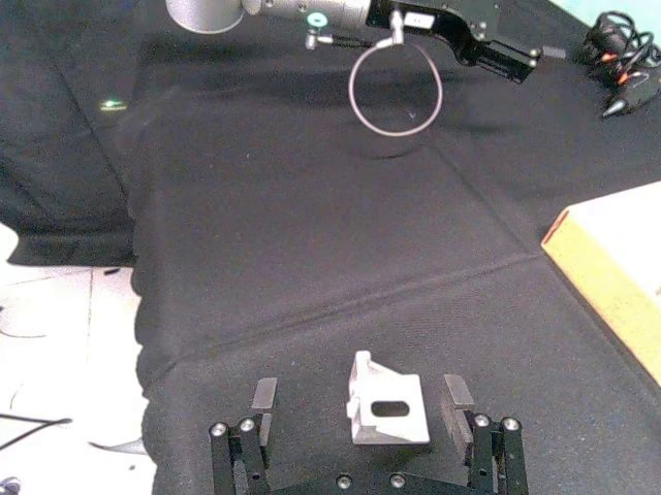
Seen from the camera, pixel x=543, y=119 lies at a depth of 415 mm.
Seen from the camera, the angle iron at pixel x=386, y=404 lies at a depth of 220 mm.
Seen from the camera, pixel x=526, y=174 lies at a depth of 356 mm.
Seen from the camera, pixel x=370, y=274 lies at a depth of 278 mm.
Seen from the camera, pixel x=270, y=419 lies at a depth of 140 mm.
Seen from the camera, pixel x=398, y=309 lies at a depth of 262 mm.
